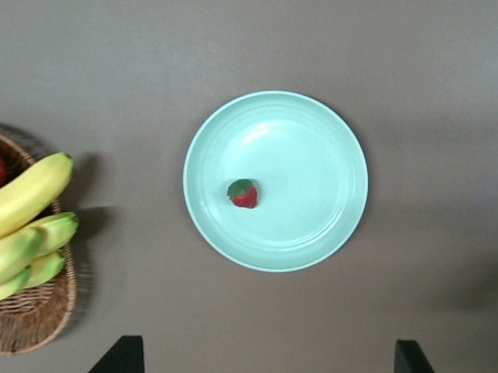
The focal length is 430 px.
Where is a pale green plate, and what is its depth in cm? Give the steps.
Position in the image: (315, 144)
Edges: (183, 182), (368, 182)
Span in pixels = 368 - 183 = 185 px
True span ≈ 20.0 cm
Depth = focal length · true span / span in pixels = 430 · 20.0 / 185 = 46.5 cm
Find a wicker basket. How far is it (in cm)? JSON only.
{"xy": [8, 313], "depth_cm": 52.6}
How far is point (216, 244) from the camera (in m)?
0.479
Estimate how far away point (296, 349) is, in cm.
53.5
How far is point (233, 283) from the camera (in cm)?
51.6
